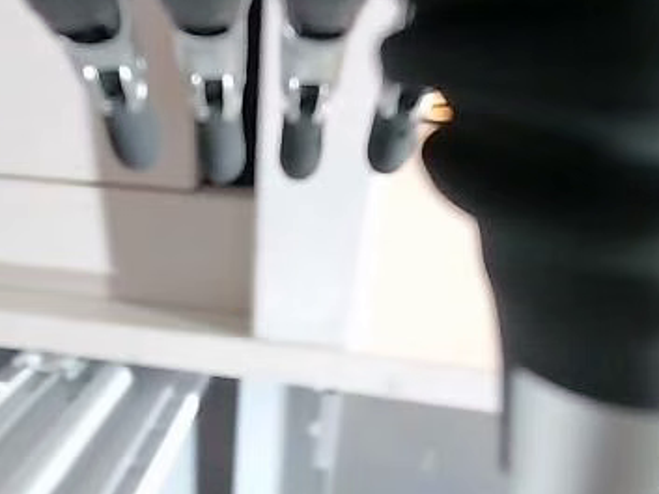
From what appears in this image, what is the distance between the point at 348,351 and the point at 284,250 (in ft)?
0.14

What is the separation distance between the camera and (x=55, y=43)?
199mm

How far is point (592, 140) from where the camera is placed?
0.167ft

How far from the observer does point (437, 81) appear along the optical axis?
58mm

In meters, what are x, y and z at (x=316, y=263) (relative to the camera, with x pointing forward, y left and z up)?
(0.187, 0.004, -0.006)

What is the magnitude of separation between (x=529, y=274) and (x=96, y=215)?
19.0 centimetres

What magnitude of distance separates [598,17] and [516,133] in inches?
0.41

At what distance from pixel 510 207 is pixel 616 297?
12 millimetres

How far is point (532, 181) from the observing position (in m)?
0.05

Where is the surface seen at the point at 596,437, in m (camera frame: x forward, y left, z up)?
(0.060, -0.027, -0.020)

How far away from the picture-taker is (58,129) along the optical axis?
0.681ft

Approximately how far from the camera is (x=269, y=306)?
195 millimetres

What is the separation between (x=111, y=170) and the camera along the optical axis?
8.26 inches

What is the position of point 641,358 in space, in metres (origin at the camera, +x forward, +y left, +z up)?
(0.056, -0.029, -0.011)

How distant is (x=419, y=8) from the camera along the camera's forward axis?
0.06 metres

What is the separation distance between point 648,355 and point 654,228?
0.041 ft

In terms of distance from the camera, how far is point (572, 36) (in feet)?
0.16
